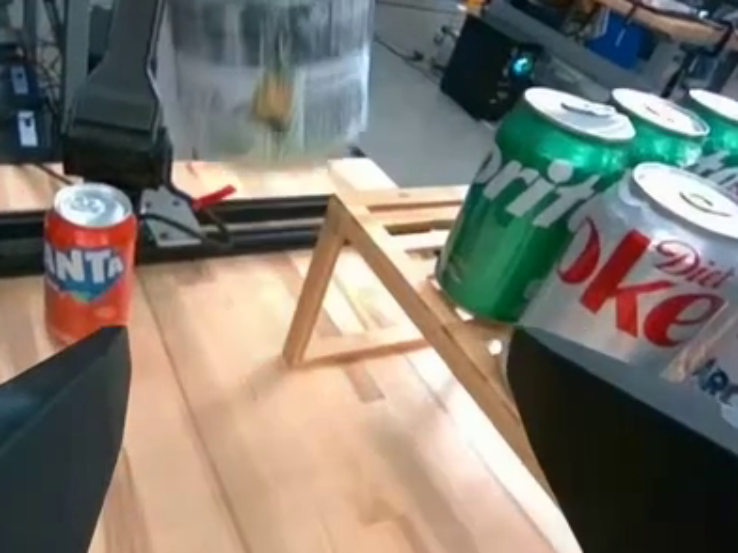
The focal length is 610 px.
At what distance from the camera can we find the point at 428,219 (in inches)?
17.45

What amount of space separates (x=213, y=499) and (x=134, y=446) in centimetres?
6.7

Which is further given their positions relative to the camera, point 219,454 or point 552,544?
point 552,544

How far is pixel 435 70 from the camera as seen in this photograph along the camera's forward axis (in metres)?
3.932

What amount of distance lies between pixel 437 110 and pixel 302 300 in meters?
3.117

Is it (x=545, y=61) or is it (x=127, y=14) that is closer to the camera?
(x=127, y=14)

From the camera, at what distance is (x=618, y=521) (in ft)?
0.283

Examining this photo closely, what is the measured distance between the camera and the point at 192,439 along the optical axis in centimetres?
43.2

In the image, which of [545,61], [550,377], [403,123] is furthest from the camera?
[545,61]

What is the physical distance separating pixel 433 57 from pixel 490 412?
13.108 ft

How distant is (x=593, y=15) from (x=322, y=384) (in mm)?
3635

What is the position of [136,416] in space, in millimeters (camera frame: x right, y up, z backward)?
(-170, -102, -430)

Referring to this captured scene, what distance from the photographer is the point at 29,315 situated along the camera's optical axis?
464 millimetres

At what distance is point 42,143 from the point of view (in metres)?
1.559

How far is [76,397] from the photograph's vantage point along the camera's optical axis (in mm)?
77

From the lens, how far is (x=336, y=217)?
0.435 metres

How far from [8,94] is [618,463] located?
2.193 metres

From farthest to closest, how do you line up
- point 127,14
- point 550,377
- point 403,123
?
point 403,123 > point 127,14 > point 550,377

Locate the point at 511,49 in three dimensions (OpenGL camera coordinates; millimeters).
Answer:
(720, 1177, -3256)

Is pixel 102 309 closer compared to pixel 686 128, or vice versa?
pixel 686 128

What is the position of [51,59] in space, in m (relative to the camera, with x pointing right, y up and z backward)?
(-1.103, 0.759, -1.963)

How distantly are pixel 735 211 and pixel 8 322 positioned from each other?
476 mm

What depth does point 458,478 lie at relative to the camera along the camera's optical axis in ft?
1.598
